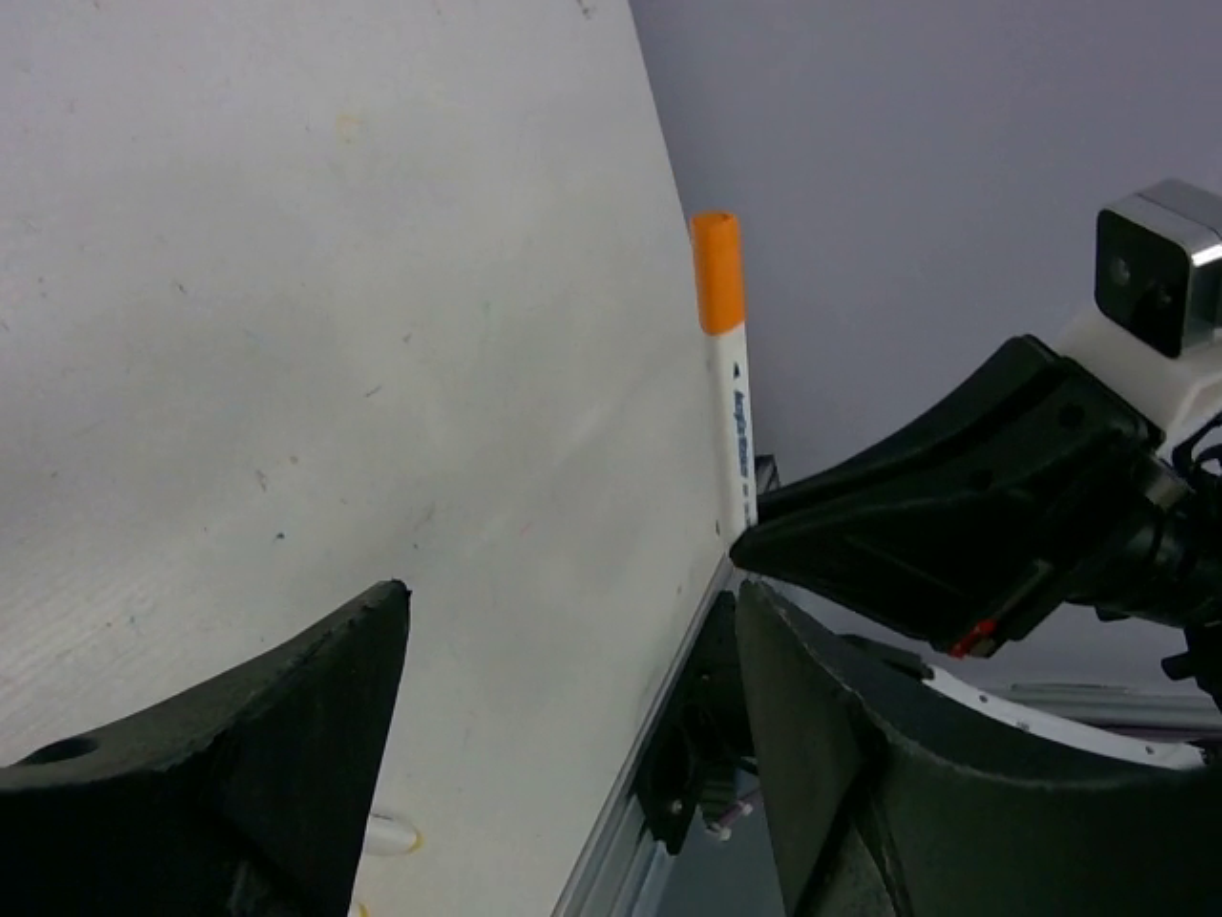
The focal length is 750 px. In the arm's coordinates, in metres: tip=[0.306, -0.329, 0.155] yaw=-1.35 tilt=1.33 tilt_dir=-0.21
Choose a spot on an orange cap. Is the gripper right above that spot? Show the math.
Orange cap: at (720, 272)
Going straight down, the gripper lands at: (169, 604)
Gap right in the picture: about 0.037 m
Gap up in the picture: about 0.082 m
Picture right, in the arm's axes = (cos(yaw), sin(yaw)) = (cos(-1.35), sin(-1.35)) = (0.219, -0.976)
Picture up, in the arm's axes = (-sin(yaw), cos(yaw)) = (0.976, 0.219)
Move = gap right * picture right + gap up * picture up = 0.037 * (0.219, -0.976) + 0.082 * (0.976, 0.219) = (0.088, -0.018) m
New position = tip + move = (0.306, -0.329) + (0.088, -0.018) = (0.394, -0.347) m
Distance to move = sqrt(0.088^2 + (-0.018)^2) = 0.090 m
Lined up (within 0.02 m)? 0.090 >= 0.02, so no
